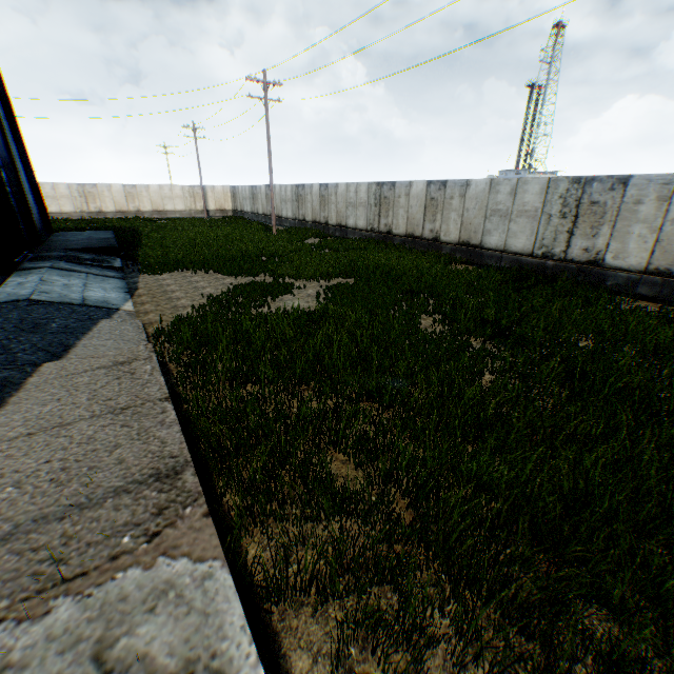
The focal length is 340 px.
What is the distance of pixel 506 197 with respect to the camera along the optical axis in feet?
46.3

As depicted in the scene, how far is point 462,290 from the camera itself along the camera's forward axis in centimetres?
1097

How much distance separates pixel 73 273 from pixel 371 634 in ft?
45.9

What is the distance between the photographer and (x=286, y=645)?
2584mm

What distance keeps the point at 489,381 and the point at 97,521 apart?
5803mm

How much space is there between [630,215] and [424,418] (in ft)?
37.5

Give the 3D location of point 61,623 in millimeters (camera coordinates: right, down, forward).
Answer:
(-1732, 1805, 2119)

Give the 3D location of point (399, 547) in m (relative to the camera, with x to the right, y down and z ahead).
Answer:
(0.61, 2.06, 3.31)

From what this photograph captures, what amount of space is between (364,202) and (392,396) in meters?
19.2

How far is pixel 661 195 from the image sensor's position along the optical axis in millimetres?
10195

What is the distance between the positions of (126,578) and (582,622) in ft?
11.0

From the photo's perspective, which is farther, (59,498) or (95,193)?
(95,193)

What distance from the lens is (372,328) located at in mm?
7699

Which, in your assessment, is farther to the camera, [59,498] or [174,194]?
[174,194]

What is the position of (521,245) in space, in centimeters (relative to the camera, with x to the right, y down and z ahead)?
(767, -378, 1399)

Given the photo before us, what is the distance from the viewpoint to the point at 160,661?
1.96m

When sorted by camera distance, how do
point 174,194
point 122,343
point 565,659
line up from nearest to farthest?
point 565,659
point 122,343
point 174,194

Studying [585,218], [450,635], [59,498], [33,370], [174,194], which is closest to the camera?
[450,635]

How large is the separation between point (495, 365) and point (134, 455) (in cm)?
629

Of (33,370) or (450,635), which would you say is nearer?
(450,635)

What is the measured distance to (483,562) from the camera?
111 inches

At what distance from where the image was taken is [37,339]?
635cm

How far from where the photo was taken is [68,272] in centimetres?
1181
